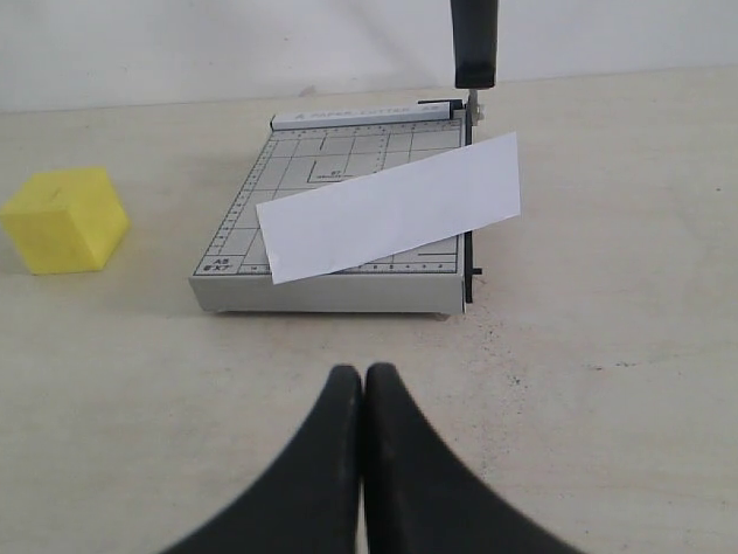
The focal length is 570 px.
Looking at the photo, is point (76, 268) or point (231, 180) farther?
point (231, 180)

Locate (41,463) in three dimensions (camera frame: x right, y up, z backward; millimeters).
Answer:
(-183, -104, -328)

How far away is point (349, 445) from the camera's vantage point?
8.7cm

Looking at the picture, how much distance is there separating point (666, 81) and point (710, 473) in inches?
17.00

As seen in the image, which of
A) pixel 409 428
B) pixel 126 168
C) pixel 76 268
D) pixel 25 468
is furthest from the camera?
pixel 126 168

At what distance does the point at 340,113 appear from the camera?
516 mm

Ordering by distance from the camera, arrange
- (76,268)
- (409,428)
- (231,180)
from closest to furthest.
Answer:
1. (409,428)
2. (76,268)
3. (231,180)

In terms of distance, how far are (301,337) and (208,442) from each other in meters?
0.09

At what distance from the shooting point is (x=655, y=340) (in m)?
0.33

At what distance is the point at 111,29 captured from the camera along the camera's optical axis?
2.153ft

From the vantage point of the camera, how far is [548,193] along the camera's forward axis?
45.3 centimetres

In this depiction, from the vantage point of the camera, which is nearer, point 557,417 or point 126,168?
point 557,417

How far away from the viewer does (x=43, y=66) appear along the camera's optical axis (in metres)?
0.70

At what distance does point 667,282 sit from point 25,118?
30.09 inches

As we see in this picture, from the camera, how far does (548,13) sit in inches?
22.23

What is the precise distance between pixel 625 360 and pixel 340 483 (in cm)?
28.9

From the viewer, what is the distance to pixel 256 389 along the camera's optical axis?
0.34 meters

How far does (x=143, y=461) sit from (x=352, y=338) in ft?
0.45

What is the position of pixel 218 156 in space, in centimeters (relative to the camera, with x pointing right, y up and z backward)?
(-15.3, 12.4, -58.3)

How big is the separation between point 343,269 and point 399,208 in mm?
69

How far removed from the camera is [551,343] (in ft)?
1.12

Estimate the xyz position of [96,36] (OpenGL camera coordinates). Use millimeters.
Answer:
(-319, 281, -665)

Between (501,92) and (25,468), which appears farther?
(501,92)
